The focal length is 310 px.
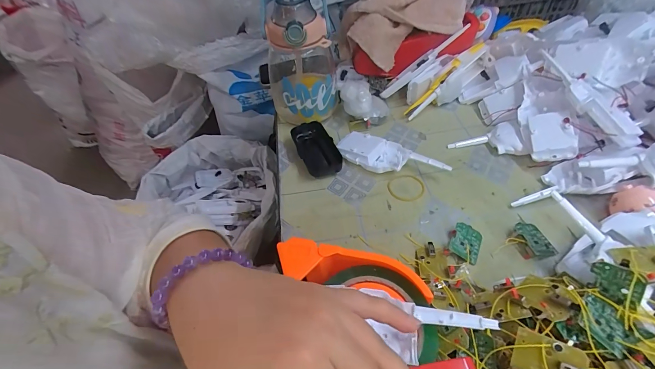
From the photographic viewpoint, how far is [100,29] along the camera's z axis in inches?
27.39

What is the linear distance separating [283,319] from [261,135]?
2.250 feet

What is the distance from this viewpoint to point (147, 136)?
0.900 m

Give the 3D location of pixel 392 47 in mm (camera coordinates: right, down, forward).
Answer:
(107, -224, 501)

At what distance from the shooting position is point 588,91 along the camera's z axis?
40.8cm

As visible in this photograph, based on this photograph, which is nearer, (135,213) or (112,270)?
(112,270)

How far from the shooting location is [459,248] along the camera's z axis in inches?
13.36

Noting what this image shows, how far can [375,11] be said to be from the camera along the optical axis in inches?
19.07

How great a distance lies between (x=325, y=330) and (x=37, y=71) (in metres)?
1.930

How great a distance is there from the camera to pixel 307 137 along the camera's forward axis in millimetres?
495

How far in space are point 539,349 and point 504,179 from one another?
9.67 inches

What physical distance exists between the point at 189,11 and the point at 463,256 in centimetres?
74.4

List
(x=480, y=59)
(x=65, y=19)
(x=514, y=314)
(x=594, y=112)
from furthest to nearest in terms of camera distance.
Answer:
(x=65, y=19), (x=480, y=59), (x=594, y=112), (x=514, y=314)

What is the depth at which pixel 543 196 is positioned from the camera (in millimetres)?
372

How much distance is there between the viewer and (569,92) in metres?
0.398

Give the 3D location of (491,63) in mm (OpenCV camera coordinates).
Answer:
(277, -205, 517)

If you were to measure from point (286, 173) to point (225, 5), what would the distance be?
436 millimetres

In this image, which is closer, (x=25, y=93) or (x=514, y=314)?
(x=514, y=314)

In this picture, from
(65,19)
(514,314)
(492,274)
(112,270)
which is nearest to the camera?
(112,270)

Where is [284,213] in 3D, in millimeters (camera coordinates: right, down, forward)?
(-55, 37, 397)

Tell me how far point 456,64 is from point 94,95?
1395 millimetres

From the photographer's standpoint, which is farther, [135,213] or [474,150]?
[474,150]

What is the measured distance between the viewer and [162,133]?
0.899 meters
